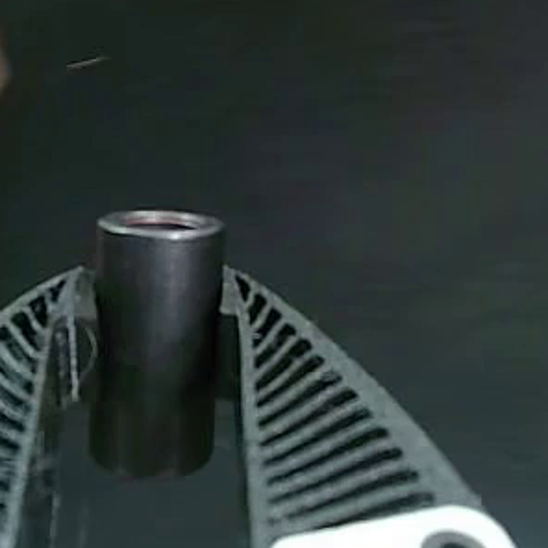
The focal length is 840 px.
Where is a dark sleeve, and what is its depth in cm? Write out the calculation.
Pixel: (156, 341)
Edge pixels: (97, 342), (219, 346)
Span in pixels = √((219 - 97)² + (346 - 342)²) = 122 px
Physical span ≈ 1.9 cm
Depth = focal length · physical span / span in pixels = 840 · 1.9 / 122 = 13.1 cm
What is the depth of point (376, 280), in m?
0.238
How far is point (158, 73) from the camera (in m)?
0.317
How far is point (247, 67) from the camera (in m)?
0.312
